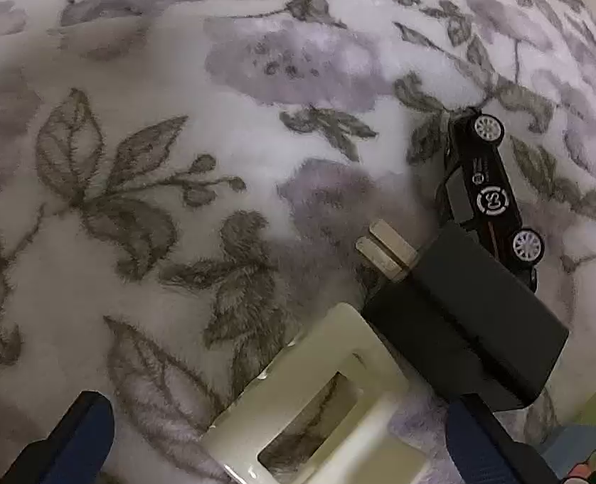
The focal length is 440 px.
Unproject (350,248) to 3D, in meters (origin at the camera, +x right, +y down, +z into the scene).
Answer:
(0.017, 0.002, 0.145)

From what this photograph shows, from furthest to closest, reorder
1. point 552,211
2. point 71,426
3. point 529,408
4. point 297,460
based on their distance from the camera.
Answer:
1. point 552,211
2. point 529,408
3. point 297,460
4. point 71,426

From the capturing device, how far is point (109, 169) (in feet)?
0.444

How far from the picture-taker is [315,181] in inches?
5.97

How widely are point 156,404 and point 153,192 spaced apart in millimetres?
67

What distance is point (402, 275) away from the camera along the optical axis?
0.370 feet

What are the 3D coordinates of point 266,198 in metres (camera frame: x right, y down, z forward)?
(-0.010, -0.014, 0.145)

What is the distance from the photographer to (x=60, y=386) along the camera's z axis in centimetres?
10.9

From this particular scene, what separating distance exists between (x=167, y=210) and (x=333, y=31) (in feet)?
0.336

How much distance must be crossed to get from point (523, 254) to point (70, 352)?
141 millimetres

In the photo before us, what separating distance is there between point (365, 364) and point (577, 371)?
11.3cm

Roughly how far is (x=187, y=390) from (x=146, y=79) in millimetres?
112

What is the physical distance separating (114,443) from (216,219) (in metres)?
0.076

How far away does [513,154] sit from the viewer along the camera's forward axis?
0.178 m

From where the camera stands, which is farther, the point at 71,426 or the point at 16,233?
the point at 16,233

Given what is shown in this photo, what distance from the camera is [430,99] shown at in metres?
0.176

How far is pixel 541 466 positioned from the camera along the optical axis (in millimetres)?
74

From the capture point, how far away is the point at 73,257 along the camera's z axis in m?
0.123

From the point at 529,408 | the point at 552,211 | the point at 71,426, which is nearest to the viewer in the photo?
the point at 71,426

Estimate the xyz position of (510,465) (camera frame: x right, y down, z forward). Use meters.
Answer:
(0.046, 0.046, 0.075)

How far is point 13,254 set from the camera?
4.66 inches

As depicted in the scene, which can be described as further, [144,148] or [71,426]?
[144,148]

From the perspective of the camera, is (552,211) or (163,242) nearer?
(163,242)
